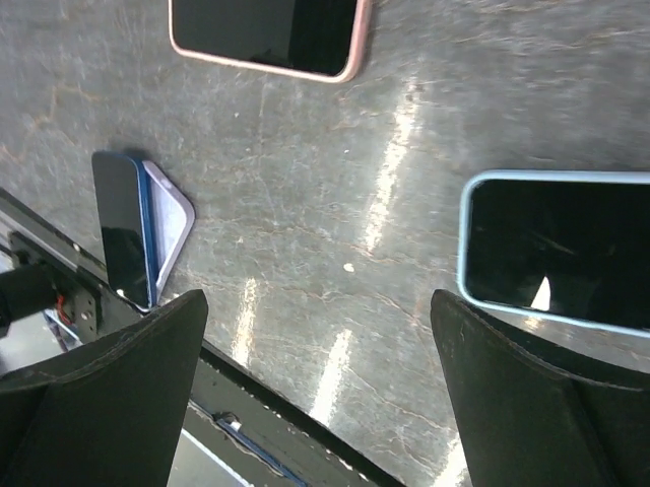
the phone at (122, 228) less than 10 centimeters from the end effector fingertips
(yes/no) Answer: no
